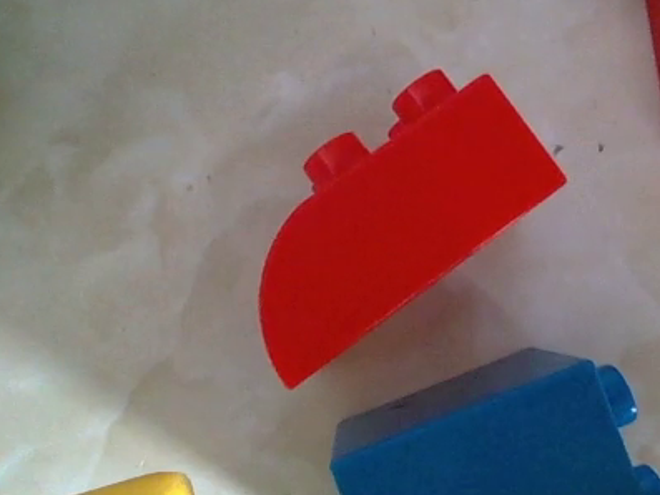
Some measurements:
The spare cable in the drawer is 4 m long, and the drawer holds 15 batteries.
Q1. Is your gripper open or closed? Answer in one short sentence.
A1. I can't tell, because my gripper's fingers aren't clearly visible in this view.

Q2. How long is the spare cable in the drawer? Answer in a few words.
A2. 4 m long

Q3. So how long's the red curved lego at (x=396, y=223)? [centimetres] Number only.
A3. 4.4

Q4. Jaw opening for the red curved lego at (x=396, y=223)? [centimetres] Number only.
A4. 2.5

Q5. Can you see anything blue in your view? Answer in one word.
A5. Yes

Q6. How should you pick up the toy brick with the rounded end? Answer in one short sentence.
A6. Grip it across its flat, parallel sides rather than on the curved end, where it could slip.

